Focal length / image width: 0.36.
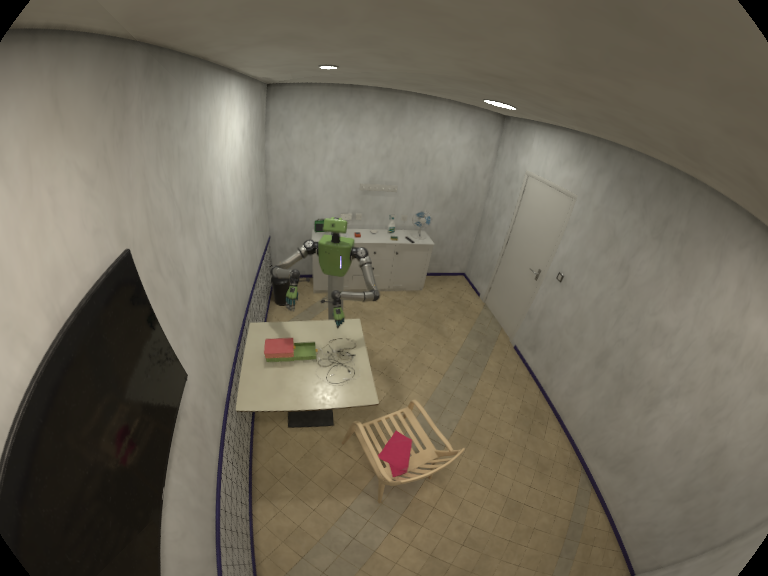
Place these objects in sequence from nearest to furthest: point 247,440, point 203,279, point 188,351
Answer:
point 188,351
point 203,279
point 247,440

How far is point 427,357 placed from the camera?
9.930ft

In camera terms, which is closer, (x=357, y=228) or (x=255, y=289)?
(x=255, y=289)

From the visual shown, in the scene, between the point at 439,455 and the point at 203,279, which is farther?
the point at 439,455

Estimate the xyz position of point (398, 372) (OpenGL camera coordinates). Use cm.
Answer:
(15.3, -89.4, -281.3)

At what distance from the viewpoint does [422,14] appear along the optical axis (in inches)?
20.42

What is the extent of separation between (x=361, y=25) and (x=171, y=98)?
33.44 inches

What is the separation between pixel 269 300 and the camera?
3404 mm

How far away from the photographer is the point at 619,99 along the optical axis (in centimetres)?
62.7

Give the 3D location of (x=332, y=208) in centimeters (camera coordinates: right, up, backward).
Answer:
(-67.4, 104.1, -345.5)

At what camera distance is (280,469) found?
179.7 cm

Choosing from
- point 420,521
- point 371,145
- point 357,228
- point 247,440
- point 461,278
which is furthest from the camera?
point 461,278

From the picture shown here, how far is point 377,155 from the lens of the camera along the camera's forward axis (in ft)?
10.32

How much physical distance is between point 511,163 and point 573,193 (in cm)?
116.2

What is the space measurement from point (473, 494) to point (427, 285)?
9.892 feet

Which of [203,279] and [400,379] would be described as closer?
[203,279]

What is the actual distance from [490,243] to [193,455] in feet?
13.28

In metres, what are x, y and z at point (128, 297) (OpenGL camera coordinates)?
(-0.791, -0.029, -0.591)

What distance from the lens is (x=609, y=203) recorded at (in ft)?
5.89

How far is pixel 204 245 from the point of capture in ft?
4.47

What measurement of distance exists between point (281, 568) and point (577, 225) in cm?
388.1

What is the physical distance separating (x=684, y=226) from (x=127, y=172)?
3.11 meters

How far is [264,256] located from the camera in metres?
3.18
